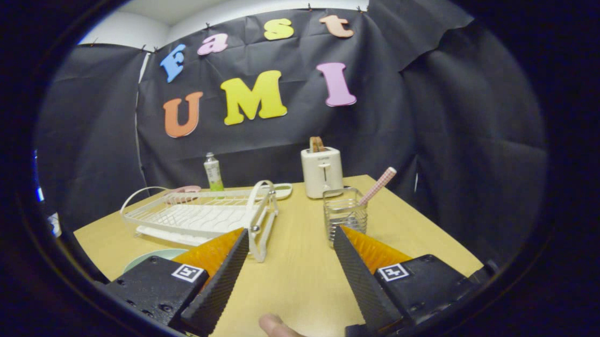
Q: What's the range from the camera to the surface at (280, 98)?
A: Estimated at 82.9cm.
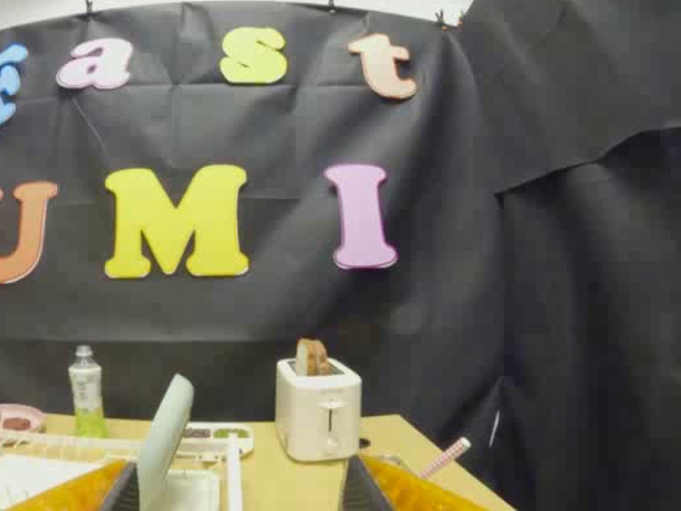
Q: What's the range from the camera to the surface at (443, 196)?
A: Estimated at 115.6cm.
